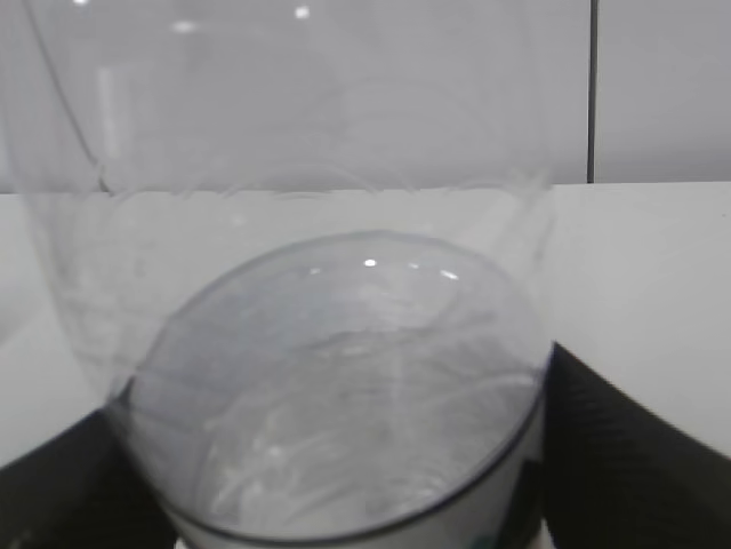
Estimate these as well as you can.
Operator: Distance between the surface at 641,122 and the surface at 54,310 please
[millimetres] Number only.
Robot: 380
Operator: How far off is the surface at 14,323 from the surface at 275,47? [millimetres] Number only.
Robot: 245
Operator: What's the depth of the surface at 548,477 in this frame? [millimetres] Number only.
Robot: 104
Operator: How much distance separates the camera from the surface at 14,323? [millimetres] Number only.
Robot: 355
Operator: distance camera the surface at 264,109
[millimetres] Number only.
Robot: 411
